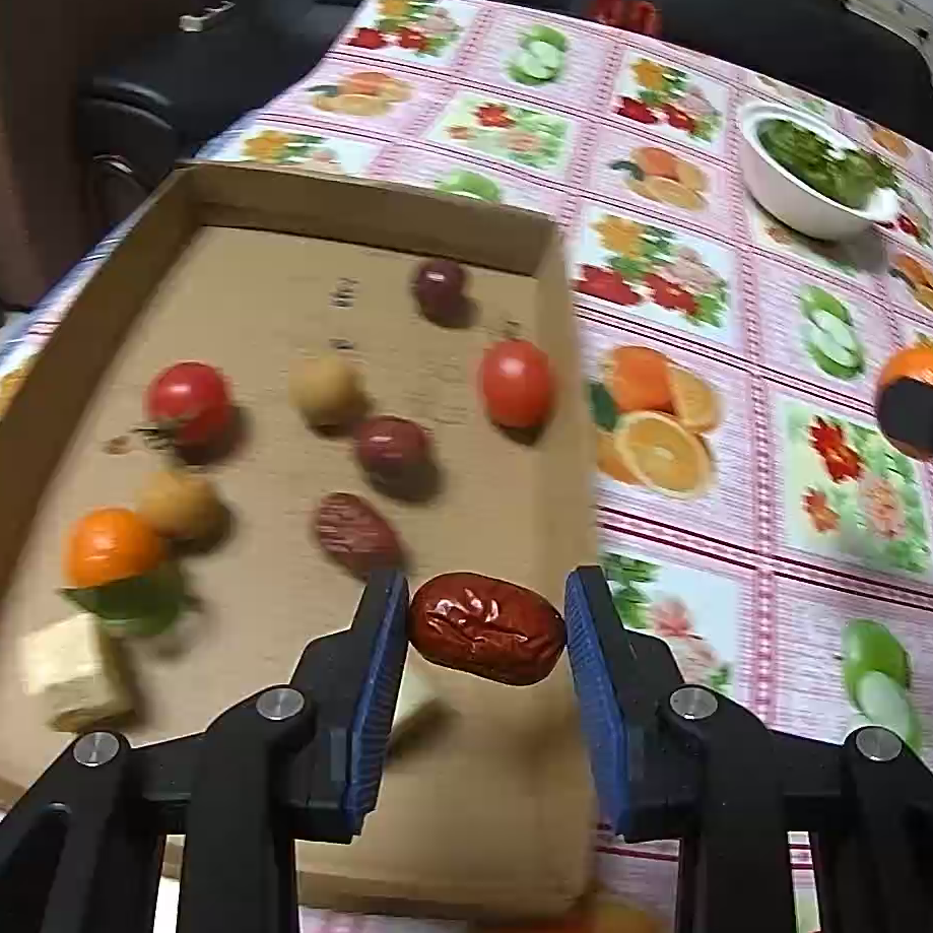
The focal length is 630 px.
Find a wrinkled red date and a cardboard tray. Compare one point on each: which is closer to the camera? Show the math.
Wrinkled red date: at (495, 629), depth ≈ 11.3 cm
Cardboard tray: at (248, 268), depth ≈ 29.3 cm
Compare the depths: 11.3 < 29.3
Closer to the camera: wrinkled red date
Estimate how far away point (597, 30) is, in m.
0.501
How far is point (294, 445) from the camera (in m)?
0.232
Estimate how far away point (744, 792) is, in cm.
5.8
